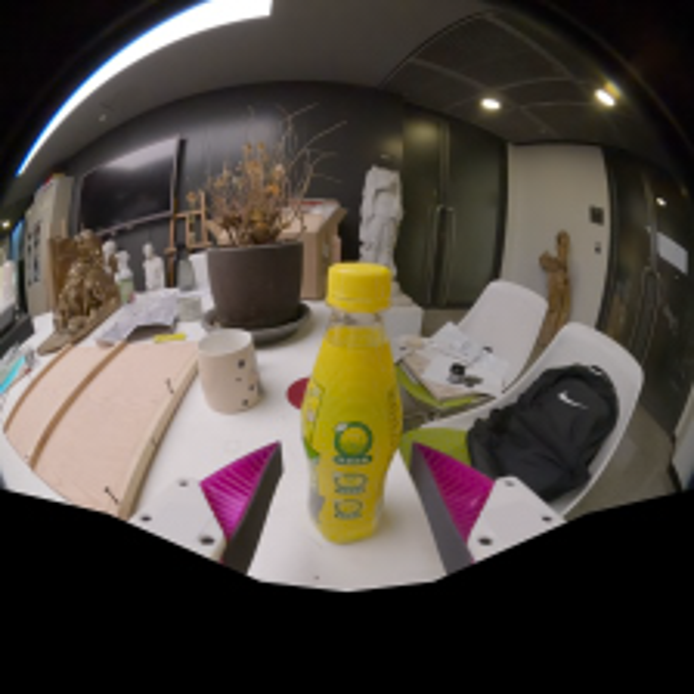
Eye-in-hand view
depth from camera for the surface at x=398, y=249
In inches, please. Digits only.
117.1
What's the distance from my viewpoint to the surface at x=311, y=497? In inches, please. Digits only.
7.5
Find the distance between the surface at x=147, y=345 and the camera. In inches, please. Digits only.
20.7
What is the depth value of the surface at x=311, y=302? In inches, please. Digits only.
33.2
Range to the surface at x=370, y=119? In inches, please. Digits only.
82.2
